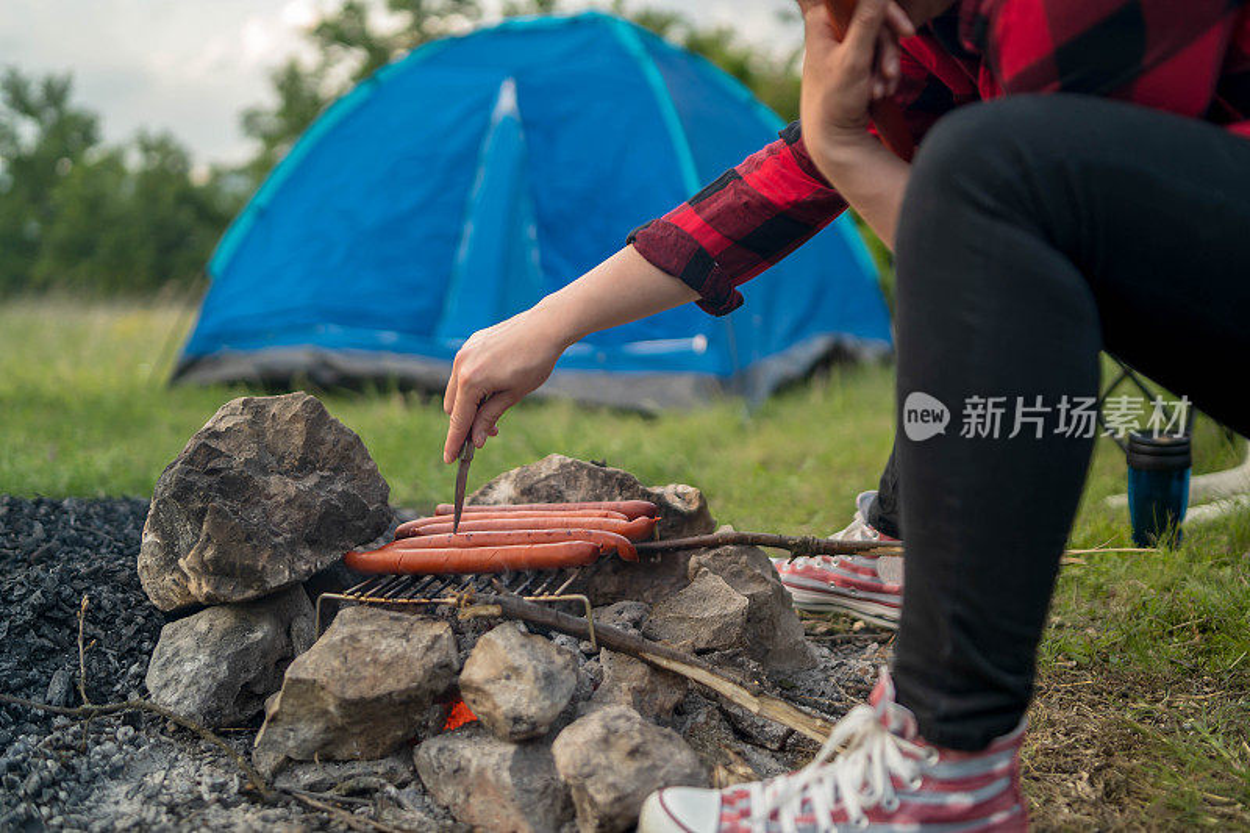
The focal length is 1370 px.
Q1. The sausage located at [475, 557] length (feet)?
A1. 0.9 feet.

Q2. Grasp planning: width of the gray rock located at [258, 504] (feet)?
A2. 0.6 feet.

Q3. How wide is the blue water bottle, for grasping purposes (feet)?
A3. 0.3 feet.

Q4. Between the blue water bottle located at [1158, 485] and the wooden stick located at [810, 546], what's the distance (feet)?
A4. 2.1 feet.

